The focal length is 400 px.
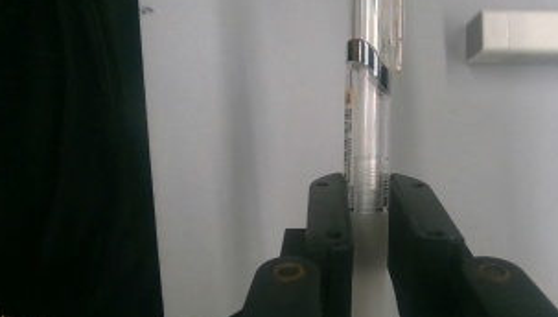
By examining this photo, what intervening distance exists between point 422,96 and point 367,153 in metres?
0.120

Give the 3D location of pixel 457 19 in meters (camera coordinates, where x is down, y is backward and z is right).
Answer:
(-0.067, -0.189, 0.086)

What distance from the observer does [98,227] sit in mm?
226

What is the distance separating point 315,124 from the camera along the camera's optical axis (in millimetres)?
187

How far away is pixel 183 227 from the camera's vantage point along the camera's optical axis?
0.185 metres

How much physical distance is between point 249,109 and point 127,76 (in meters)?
0.062

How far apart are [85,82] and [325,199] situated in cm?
17.7

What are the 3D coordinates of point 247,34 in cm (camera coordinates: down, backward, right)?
(-5.6, -18.9, -1.4)

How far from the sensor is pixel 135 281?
230 millimetres

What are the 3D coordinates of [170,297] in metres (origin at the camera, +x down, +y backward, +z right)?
(0.063, -0.184, -0.049)

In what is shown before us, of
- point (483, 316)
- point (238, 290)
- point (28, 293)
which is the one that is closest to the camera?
point (483, 316)

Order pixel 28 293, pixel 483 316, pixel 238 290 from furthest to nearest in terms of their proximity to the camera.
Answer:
pixel 28 293 > pixel 238 290 > pixel 483 316

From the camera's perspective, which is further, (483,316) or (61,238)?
(61,238)

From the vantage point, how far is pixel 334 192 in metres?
0.087

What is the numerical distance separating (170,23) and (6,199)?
4.53 inches

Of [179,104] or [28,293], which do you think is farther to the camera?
[28,293]

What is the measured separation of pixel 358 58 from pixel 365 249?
40mm

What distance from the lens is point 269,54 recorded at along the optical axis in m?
0.188

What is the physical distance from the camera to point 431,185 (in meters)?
0.185

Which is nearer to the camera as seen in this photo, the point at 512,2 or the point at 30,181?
the point at 512,2

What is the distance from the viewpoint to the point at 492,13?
6.64 inches

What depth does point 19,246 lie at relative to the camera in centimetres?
20.8

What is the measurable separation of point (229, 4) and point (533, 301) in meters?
0.173
